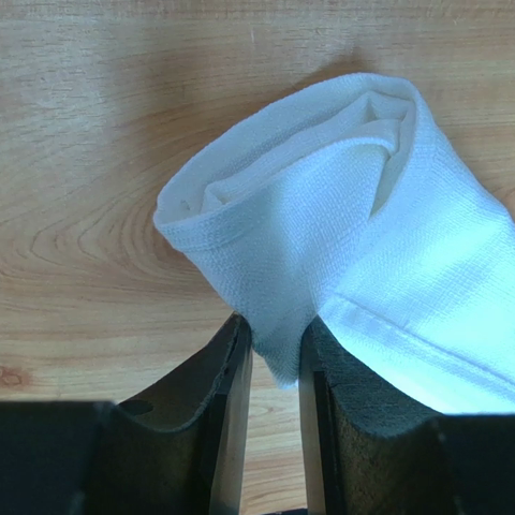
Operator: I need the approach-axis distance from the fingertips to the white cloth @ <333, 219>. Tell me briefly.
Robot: I'd say 0.9 centimeters.
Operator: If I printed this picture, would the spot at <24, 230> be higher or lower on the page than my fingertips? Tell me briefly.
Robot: The spot at <24, 230> is higher in the picture.
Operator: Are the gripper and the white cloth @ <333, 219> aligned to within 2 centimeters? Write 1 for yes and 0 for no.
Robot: 0
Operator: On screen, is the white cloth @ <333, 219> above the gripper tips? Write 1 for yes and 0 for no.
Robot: 1.
